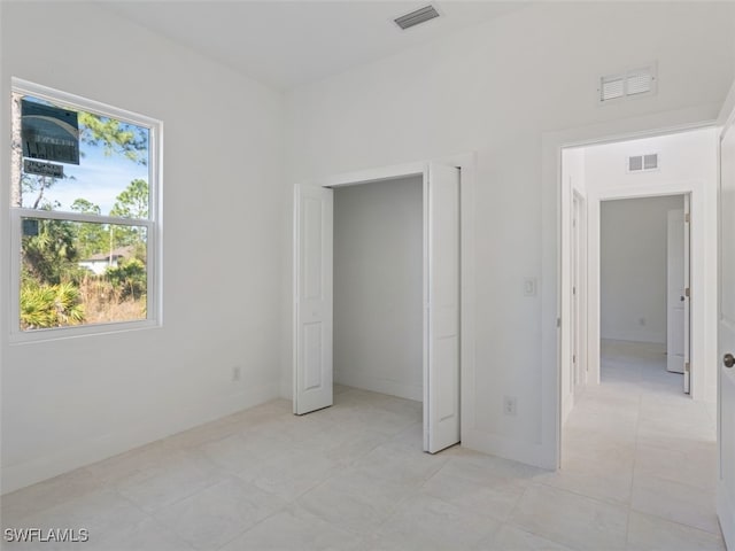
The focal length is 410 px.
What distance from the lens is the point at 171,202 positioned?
336 cm

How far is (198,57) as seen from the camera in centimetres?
350

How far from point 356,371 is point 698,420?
10.5 feet

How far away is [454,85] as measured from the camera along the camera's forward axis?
3166 millimetres

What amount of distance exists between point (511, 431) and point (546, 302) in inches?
37.5

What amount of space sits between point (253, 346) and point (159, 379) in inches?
38.2

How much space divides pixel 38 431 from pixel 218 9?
3071 millimetres

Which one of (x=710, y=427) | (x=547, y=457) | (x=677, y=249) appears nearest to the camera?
(x=547, y=457)

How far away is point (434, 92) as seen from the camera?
3268 millimetres

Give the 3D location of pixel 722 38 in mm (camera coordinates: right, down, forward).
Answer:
(1959, -1307, 2258)

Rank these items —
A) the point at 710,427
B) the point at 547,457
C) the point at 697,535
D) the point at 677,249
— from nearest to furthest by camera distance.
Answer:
the point at 697,535, the point at 547,457, the point at 710,427, the point at 677,249

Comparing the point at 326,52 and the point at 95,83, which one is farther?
the point at 326,52

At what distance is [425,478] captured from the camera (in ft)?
8.59

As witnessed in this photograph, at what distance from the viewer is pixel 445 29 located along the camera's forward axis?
10.2 ft

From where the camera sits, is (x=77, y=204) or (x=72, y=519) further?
(x=77, y=204)

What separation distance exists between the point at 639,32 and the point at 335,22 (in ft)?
6.59

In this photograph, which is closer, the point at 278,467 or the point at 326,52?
the point at 278,467

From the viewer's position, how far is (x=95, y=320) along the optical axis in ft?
9.75

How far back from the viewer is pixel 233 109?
3.83m

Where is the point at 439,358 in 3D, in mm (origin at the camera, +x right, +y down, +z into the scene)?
(524, 608, 2992)

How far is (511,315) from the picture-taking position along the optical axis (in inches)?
115

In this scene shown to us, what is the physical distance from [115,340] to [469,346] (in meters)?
2.61

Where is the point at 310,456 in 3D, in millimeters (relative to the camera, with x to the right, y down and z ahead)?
(-406, 1291, 2924)
